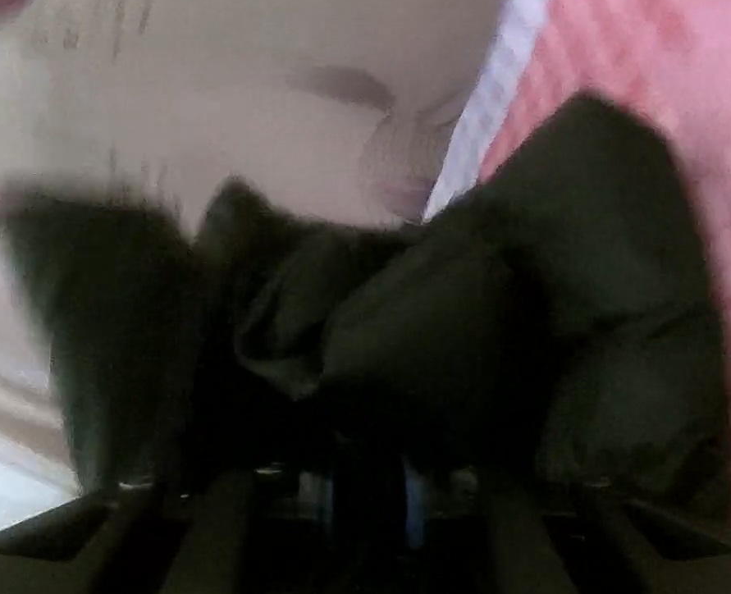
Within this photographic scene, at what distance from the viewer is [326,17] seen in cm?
40.3

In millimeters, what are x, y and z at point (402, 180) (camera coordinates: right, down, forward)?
(33, -104, 543)

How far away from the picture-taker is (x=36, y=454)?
1.229 m

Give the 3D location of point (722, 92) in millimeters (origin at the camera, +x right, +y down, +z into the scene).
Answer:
(81, -47, 117)

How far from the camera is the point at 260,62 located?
462mm

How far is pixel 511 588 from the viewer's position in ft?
0.201

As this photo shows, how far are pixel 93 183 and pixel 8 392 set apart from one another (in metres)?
0.668

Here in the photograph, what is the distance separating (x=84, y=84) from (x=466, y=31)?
0.334m

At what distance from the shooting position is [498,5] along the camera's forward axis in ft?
1.242

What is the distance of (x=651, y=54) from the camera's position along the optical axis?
15.6 centimetres

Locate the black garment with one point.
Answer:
[459, 304]

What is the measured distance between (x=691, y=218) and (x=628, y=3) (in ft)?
0.358

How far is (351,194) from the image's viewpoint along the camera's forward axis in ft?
1.846

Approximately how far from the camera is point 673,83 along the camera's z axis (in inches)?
5.52

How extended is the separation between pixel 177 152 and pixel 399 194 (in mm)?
208
